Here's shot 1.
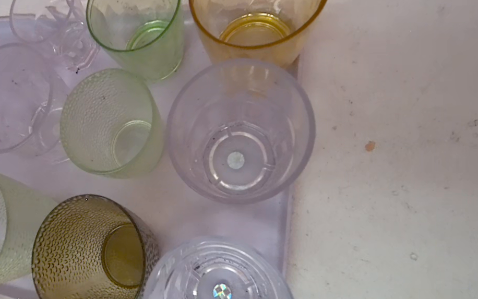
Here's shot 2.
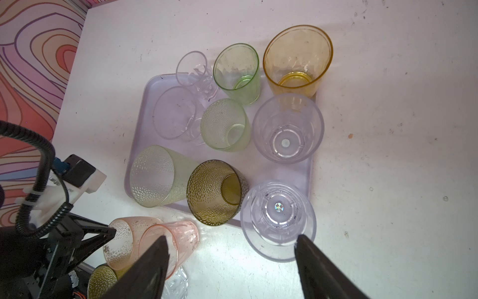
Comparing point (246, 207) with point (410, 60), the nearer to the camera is point (246, 207).
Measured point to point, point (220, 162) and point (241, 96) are 11 cm apart.
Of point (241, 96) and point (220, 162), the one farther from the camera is point (241, 96).
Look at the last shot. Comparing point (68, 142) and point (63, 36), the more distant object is point (63, 36).
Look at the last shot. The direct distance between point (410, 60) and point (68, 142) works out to 79 cm.
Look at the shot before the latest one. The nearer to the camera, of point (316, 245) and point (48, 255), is point (48, 255).
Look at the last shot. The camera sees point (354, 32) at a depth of 28 cm.
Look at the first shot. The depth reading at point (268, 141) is 30 cm.
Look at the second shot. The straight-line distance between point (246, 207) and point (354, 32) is 33 cm.
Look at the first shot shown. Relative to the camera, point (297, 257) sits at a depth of 29 cm.
